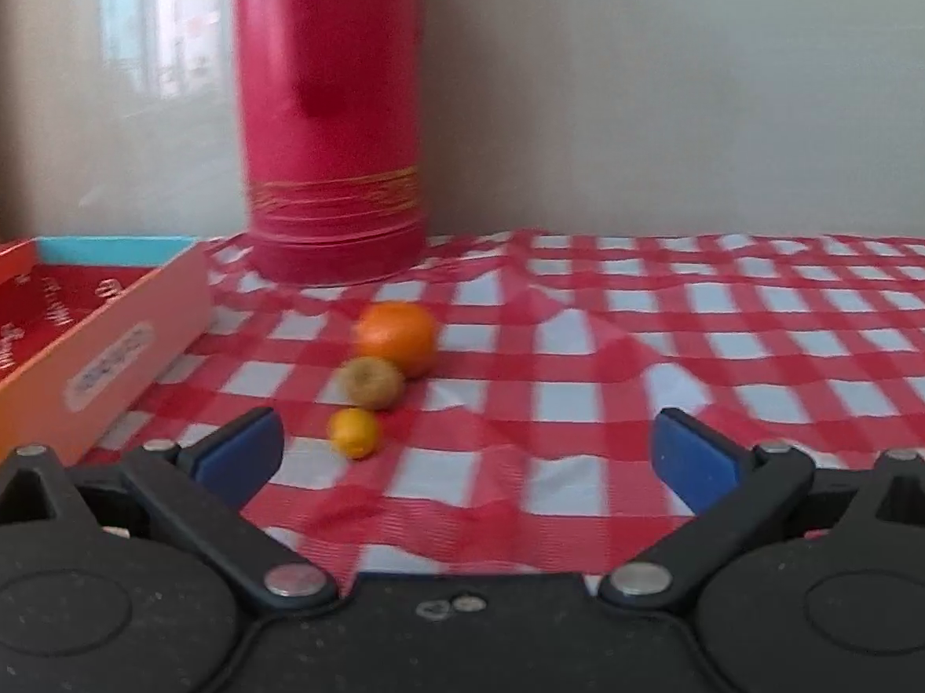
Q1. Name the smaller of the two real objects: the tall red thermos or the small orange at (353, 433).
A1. the small orange

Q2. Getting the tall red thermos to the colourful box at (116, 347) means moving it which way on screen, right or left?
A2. left

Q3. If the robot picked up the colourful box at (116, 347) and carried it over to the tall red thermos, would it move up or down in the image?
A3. up

